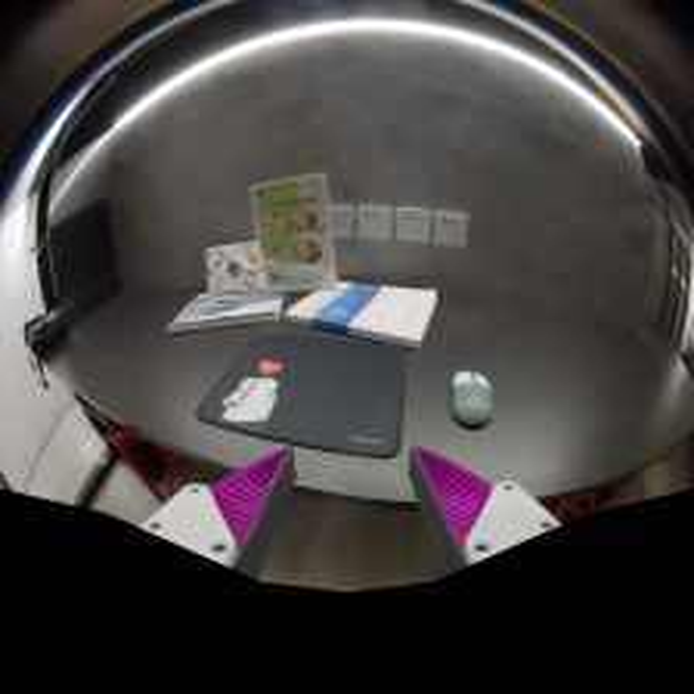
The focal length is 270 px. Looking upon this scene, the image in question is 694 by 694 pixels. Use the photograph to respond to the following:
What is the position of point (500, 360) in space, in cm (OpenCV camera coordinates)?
(29.3, 2.8, 46.1)

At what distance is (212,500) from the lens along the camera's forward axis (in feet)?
0.28

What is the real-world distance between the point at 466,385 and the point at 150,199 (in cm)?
115.7

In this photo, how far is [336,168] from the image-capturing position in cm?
59.9

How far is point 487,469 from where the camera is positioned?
0.27 metres

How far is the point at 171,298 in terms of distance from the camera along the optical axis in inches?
30.76

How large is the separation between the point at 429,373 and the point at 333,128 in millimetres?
646

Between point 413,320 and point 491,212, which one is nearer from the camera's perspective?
point 413,320

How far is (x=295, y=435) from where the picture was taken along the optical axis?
0.32 meters

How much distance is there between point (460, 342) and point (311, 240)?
1.412ft

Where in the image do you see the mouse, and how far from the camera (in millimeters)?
(472,395), 348 millimeters

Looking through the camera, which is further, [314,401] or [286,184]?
[286,184]

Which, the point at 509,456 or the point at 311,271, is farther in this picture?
the point at 311,271

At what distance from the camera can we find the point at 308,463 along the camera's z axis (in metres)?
0.29

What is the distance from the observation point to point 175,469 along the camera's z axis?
0.97 m

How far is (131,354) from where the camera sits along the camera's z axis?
488 mm

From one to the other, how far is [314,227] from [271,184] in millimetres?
166

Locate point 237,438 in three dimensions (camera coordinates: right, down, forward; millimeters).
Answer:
(-145, 121, 321)

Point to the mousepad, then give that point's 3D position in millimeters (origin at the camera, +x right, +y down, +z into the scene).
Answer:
[311,395], at (-53, 71, 390)
